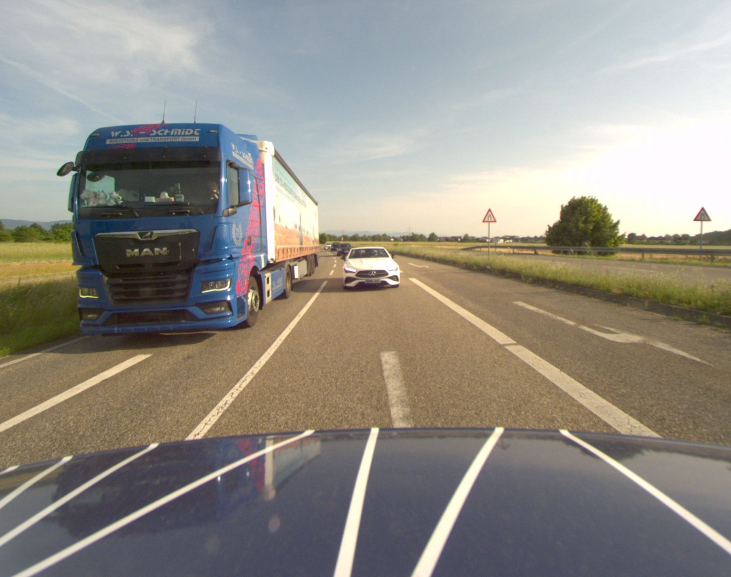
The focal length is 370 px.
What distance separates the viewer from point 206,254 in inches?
222

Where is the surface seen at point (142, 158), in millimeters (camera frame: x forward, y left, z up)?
(5654, 3485, 2045)

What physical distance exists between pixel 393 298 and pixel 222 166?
20.8 ft

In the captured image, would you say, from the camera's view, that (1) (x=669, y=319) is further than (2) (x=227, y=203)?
Yes

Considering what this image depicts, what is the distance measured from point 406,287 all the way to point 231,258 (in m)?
8.16

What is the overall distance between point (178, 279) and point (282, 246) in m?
4.37

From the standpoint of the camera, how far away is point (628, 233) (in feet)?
102

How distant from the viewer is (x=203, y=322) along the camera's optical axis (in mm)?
5848

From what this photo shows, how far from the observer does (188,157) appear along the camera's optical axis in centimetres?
564

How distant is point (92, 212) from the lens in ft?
18.5

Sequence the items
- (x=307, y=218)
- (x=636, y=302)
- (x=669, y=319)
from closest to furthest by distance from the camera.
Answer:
(x=669, y=319) < (x=636, y=302) < (x=307, y=218)

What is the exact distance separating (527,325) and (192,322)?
5.92 m

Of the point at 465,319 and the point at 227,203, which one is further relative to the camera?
the point at 465,319

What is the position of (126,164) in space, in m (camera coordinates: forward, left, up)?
(5.64, 3.72, 1.93)

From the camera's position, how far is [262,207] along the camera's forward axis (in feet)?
26.9

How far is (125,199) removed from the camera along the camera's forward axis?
657 centimetres

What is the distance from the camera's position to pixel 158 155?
5632mm

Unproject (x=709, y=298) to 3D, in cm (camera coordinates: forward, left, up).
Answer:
(735, -699, -20)

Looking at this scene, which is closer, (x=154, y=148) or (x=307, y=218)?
(x=154, y=148)

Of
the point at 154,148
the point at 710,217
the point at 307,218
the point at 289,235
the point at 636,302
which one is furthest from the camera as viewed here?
the point at 710,217

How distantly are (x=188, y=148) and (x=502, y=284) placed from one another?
35.6 ft

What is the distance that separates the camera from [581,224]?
3059 centimetres

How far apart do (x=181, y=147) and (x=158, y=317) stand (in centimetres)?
267
